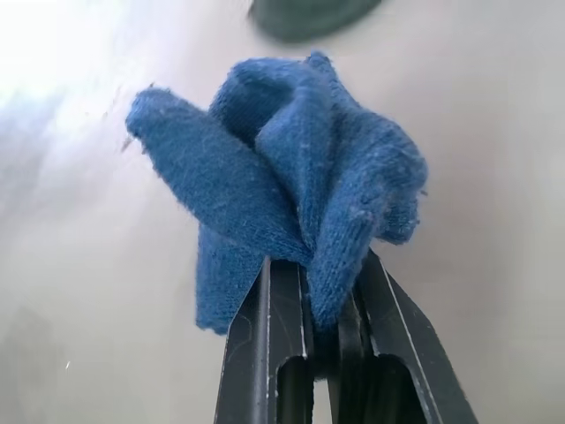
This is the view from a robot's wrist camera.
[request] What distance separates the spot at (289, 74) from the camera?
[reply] approximately 8.0 centimetres
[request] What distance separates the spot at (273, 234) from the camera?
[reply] approximately 7.2 centimetres
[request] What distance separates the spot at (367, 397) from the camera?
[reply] approximately 6.0 centimetres
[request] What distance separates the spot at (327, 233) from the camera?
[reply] approximately 6.3 centimetres
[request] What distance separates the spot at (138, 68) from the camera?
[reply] approximately 23.8 centimetres
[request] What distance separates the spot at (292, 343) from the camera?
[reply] approximately 5.7 centimetres
